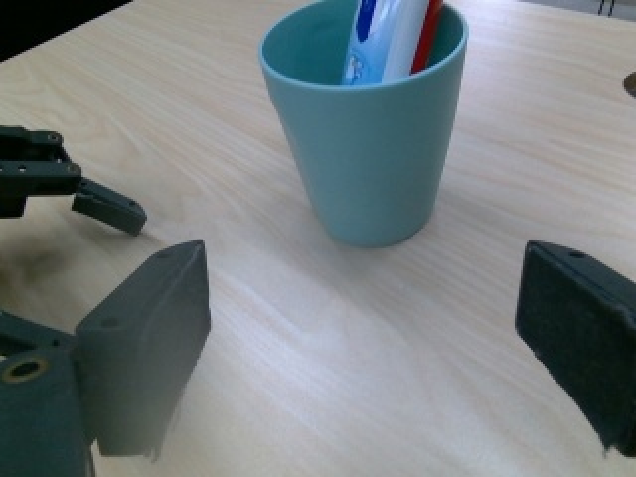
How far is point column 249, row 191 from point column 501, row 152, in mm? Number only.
161

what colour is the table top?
light wood, pale beige

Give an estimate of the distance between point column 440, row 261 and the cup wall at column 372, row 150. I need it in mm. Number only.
78

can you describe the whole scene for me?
a teal cup stands on a light wood-grain table with a few items sticking out of the top, including a blue and white one and a red one. dark gripper fingers reach in from the left and right edges. another dark jointed piece is visible at the left.

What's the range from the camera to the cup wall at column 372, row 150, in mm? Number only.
174

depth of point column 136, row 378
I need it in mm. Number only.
66

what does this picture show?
a robot gripper's dark fingers in front of a teal cup holding a few items on a wooden table.

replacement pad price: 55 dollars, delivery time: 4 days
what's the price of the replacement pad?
55 dollars

